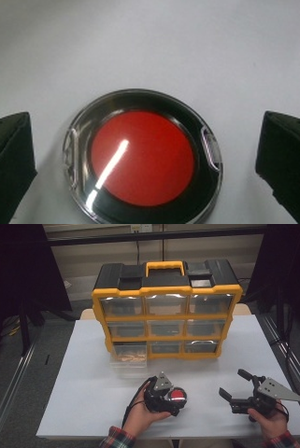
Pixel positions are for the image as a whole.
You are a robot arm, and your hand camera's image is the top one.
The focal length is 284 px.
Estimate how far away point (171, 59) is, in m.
0.153
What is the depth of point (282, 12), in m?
0.186
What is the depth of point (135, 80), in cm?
14.2
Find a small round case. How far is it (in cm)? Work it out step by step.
Position in the image: (142, 163)
Endpoints: (65, 164), (222, 164)
Apparent size = 222 - 65 = 157 px
Real size ≈ 6.3 cm
Distance from the camera = focal length * real size / apparent size = 284 * 6.3 / 157 = 11.4 cm
